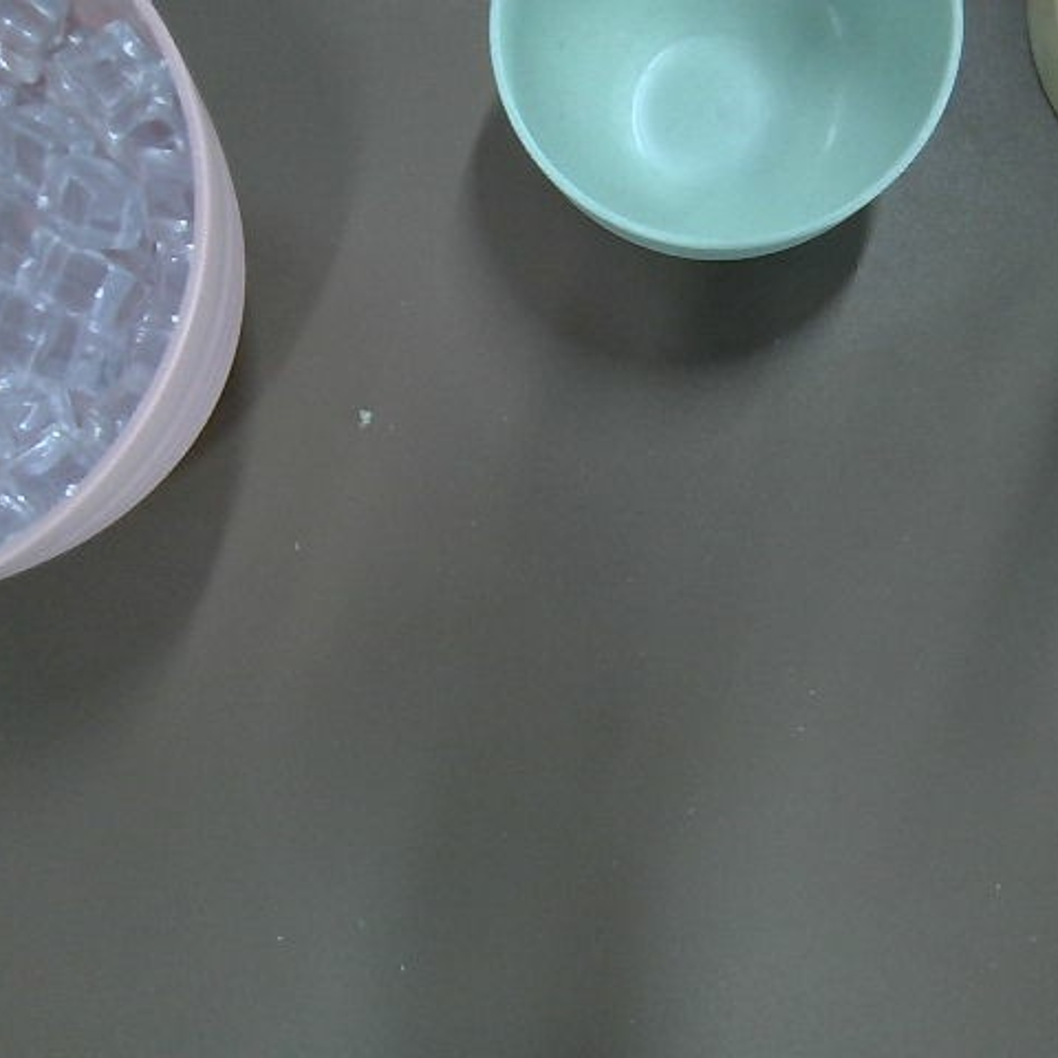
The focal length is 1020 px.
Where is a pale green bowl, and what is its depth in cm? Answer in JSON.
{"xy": [724, 113], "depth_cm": 33.9}
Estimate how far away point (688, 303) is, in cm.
34.2
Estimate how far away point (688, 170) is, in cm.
33.8
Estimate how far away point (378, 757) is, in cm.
33.4
